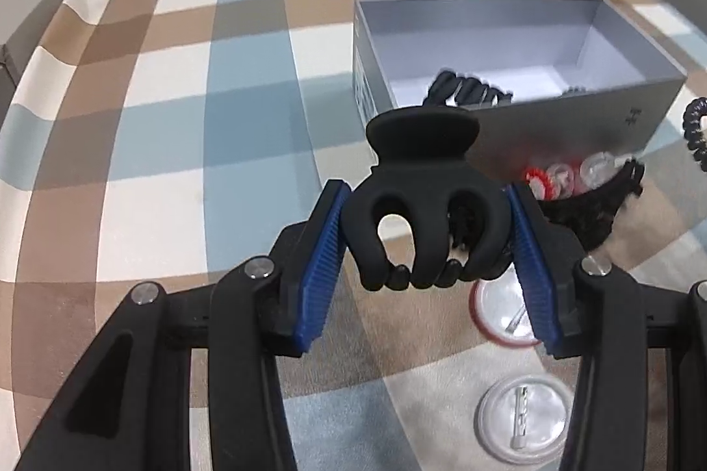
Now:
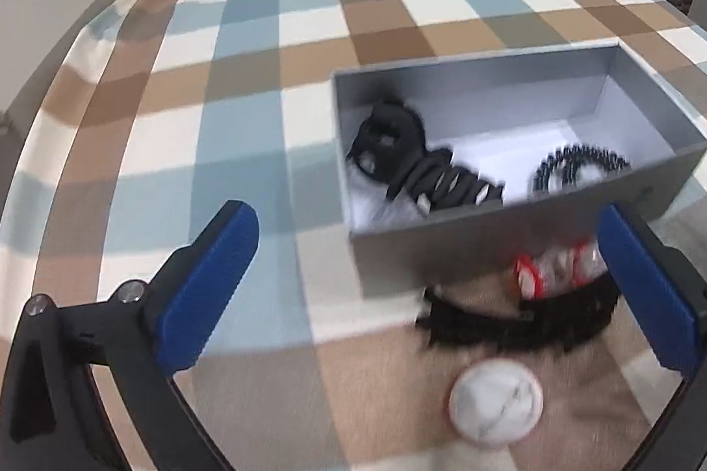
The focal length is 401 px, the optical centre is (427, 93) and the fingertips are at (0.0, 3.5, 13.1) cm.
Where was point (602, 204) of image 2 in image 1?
[597, 122]
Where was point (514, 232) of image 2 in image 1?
[523, 143]
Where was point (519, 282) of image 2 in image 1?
[530, 187]
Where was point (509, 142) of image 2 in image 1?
[505, 80]
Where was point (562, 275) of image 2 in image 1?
[564, 188]
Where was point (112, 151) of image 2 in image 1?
[115, 84]
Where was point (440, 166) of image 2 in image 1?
[456, 78]
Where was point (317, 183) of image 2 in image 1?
[330, 109]
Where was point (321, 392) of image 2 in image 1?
[348, 298]
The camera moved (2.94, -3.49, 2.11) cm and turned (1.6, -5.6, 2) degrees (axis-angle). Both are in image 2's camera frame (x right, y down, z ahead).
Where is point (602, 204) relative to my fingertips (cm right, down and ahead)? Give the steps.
Same point in image 1: (597, 122)
Lens distortion: too large to triangulate
Depth by eye ≈ 16.4 cm
Right of the camera ≈ 7.9 cm
Down from the camera ≈ 5.0 cm
From the fingertips = (right, down, depth) - fingertips = (7.9, 5.0, 16.4) - (0.0, 3.5, 13.1) = (7.9, 1.5, 3.3) cm
Would the fingertips close on that exact spot? no
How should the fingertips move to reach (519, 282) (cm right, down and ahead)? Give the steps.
Same point in image 1: (530, 187)
Lens distortion: too large to triangulate
Depth by eye ≈ 17.1 cm
Right of the camera ≈ 4.3 cm
Down from the camera ≈ 8.9 cm
From the fingertips = (right, down, depth) - fingertips = (4.3, 8.9, 17.1) - (0.0, 3.5, 13.1) = (4.3, 5.4, 4.0) cm
Would the fingertips close on that exact spot? no
